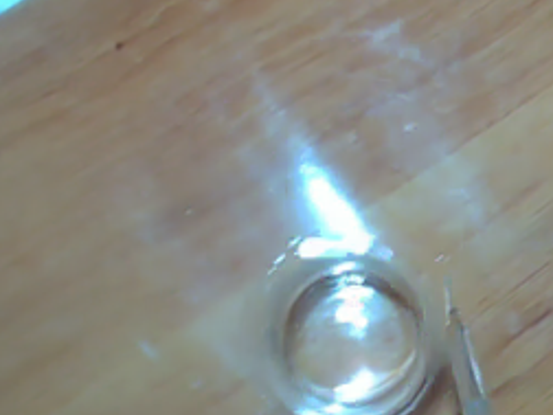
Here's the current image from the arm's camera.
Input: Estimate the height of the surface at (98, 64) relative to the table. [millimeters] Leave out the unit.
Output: 0
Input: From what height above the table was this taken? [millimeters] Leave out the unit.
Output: 441
